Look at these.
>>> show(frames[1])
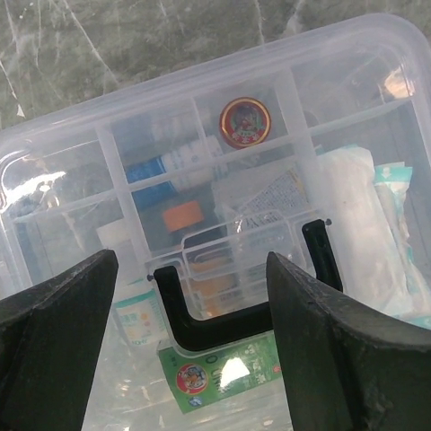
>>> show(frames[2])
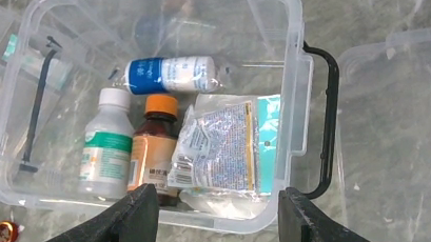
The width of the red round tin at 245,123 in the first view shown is 2.4 centimeters.
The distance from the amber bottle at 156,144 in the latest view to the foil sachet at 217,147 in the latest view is 5.5 centimeters.
